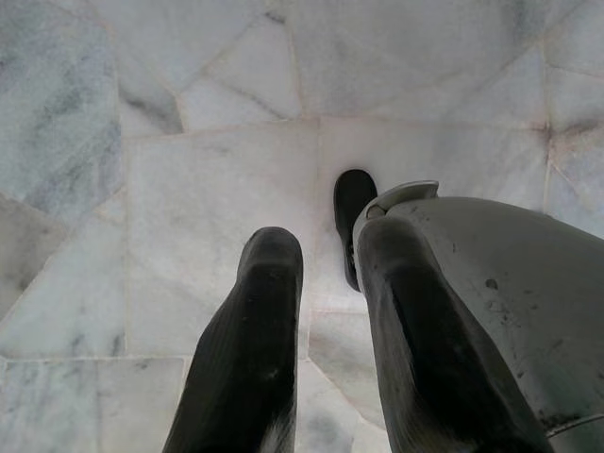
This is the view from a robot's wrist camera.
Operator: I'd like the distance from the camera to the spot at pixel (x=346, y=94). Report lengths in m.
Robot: 0.604 metres.
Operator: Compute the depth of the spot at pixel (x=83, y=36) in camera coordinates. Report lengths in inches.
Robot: 24.0 inches.
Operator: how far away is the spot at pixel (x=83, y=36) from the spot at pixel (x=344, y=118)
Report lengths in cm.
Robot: 44.2 centimetres.
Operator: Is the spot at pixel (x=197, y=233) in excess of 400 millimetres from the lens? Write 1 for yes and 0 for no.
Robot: 1
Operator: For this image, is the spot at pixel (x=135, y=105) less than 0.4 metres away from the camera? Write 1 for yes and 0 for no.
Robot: 0
